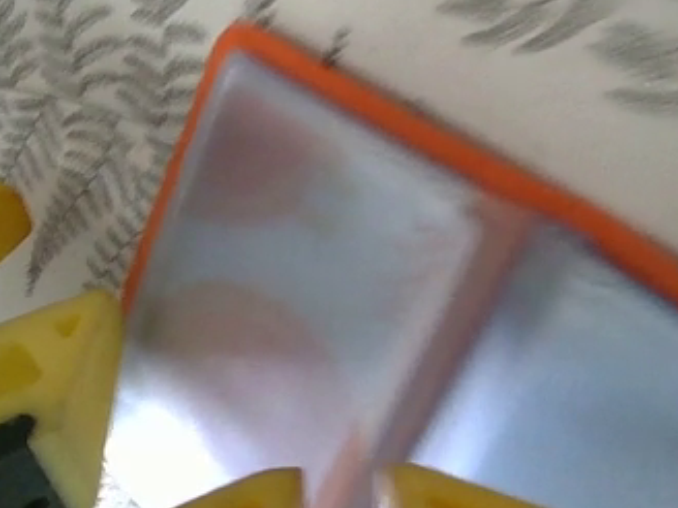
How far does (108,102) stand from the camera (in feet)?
0.590

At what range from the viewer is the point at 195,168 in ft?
0.548

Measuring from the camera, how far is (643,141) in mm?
122

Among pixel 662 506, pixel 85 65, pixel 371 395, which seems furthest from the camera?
pixel 85 65

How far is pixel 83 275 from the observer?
0.193m

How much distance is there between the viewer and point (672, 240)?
0.403ft

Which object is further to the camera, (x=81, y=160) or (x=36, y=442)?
(x=81, y=160)

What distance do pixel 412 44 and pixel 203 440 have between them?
0.092 meters

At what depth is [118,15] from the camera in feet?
0.572

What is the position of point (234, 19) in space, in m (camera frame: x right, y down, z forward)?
(-0.021, -0.047, 0.158)

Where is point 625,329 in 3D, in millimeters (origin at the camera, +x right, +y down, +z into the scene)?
(44, 11, 124)

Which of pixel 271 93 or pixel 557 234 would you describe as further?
pixel 271 93

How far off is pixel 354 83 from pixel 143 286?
67 mm

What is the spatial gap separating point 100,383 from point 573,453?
0.278 ft

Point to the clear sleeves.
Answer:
(288, 261)

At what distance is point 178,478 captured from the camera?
0.585 ft

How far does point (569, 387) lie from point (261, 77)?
0.264ft

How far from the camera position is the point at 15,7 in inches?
7.55
